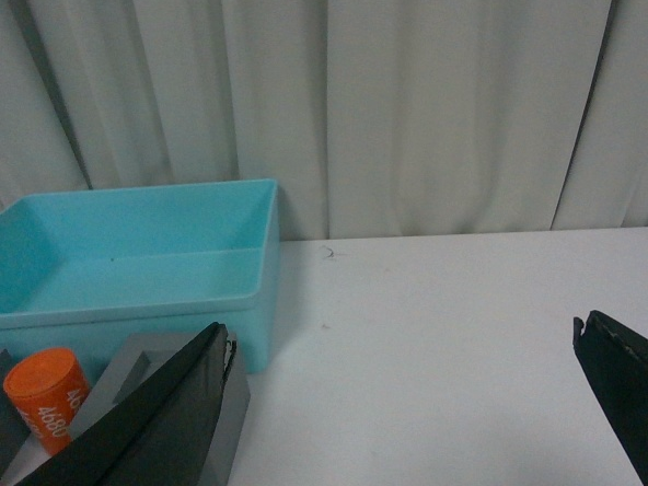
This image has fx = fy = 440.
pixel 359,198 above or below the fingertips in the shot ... Above.
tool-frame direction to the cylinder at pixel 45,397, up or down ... Down.
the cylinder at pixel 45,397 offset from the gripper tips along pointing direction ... 133 millimetres.
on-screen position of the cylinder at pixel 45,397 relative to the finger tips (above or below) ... Below.
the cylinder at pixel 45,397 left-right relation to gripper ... Left.
